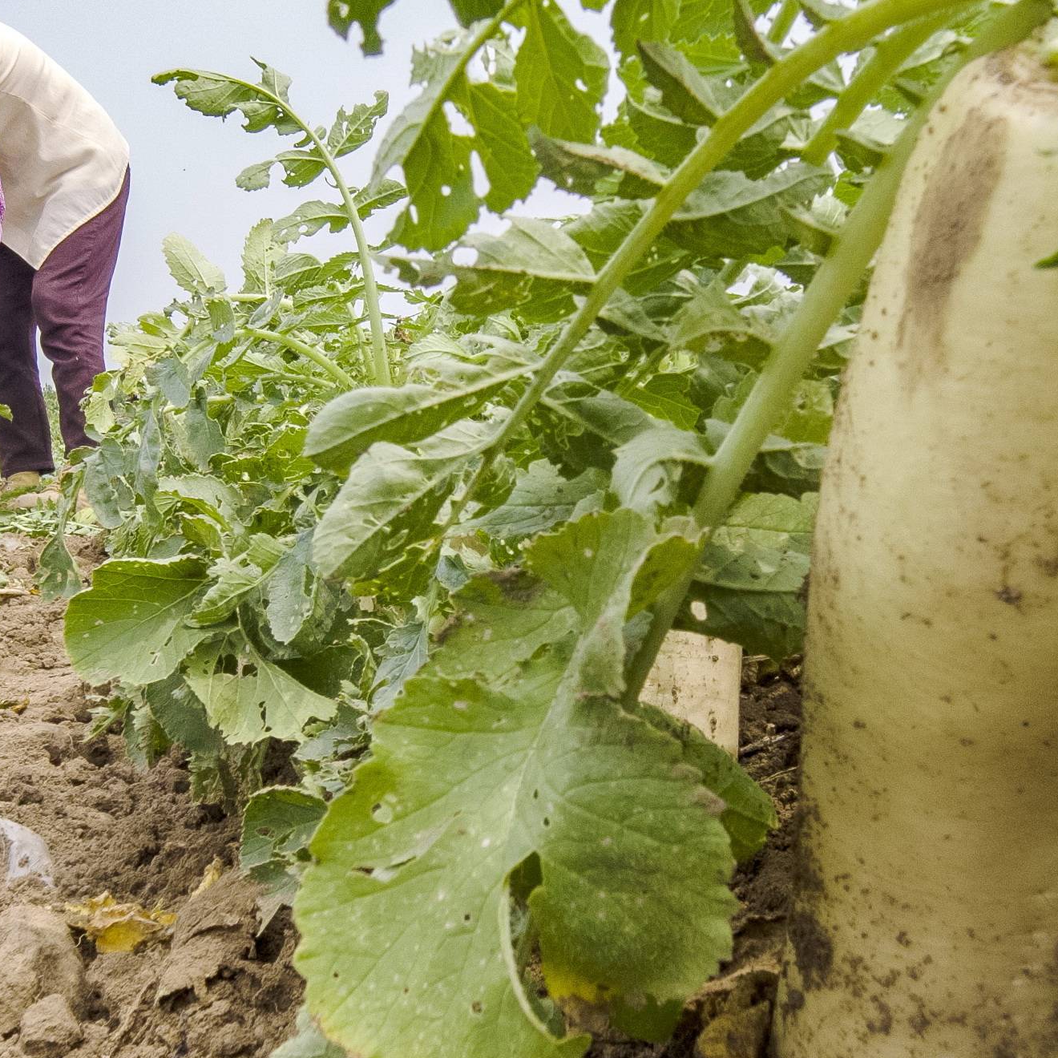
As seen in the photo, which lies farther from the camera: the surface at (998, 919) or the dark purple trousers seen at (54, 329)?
The dark purple trousers seen at (54, 329).
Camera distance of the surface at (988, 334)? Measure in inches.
51.3 inches.
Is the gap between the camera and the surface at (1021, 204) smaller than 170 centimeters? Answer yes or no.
Yes.
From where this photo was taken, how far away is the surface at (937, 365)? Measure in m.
1.322 meters.
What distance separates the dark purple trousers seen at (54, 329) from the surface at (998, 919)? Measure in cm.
347.8 centimeters.
